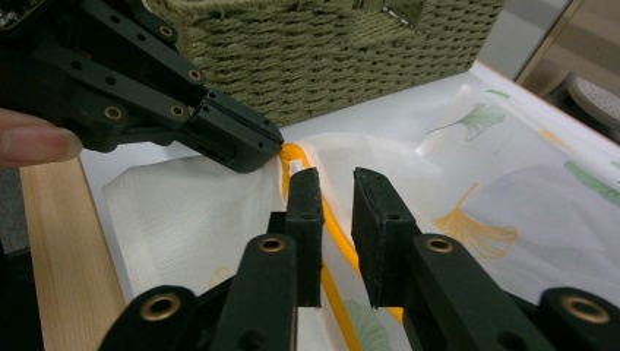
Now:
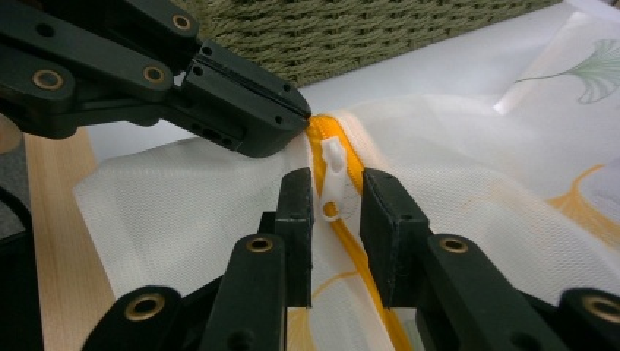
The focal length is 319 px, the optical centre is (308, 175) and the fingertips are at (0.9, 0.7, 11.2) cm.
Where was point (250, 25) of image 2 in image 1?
[226, 88]
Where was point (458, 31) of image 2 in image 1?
[388, 91]
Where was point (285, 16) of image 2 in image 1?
[253, 81]
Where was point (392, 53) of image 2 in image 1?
[337, 107]
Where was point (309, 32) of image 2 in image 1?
[270, 92]
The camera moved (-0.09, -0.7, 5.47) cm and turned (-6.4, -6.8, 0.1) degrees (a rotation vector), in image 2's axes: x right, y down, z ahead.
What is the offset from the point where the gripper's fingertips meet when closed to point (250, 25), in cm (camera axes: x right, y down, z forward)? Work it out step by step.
Match in image 1: (226, 88)
Lens distortion: small
Corrected for the turn = (226, 88) rotated by (6.4, 6.8, -0.1) degrees = (263, 51)
Shift in y = 51 - 25 = 26 px
Pixels from centre = 51 - 175 = -124 px
Depth = (focal length × move down - pixels from centre × move ahead) / shift = (319 × (-0.7) - (-124) × 5.47) / 26 = (-223.3 - (-678.28)) / 26 = 454.98 / 26 = 17.5 cm
Right of the camera = (x - centre x) × depth / focal length = (250 - 308) × 17.5 / 319 = -3.2 cm
Down from the camera = (y - centre y) × depth / focal length = (25 - 175) × 17.5 / 319 = -8.2 cm
Offset = (right, down, depth) - fingertips = (-3.2, -8.2, 17.5) - (0.9, 0.7, 11.2) = (-4.1, -8.9, 6.3) cm
Would the fingertips close on that exact spot? no
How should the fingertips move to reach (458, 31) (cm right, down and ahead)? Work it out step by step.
Match in image 1: (388, 91)
Lens distortion: small
Corrected for the turn = (388, 91) rotated by (6.4, 6.8, -0.1) degrees = (433, 47)
Shift in x = 433 - 458 = -25 px
Pixels from centre = 433 - 308 = 125 px
Depth = (focal length × move right - pixels from centre × move ahead) / shift = (319 × (-0.09) - 125 × 5.47) / (-25) = (-28.71 - 683.75) / (-25) = -712.46 / (-25) = 28.5 cm
Right of the camera ≈ 13.5 cm
Down from the camera ≈ -13.0 cm
Offset = (right, down, depth) - fingertips = (13.5, -13.0, 28.5) - (0.9, 0.7, 11.2) = (12.6, -13.7, 17.3) cm
Would the fingertips close on that exact spot? no
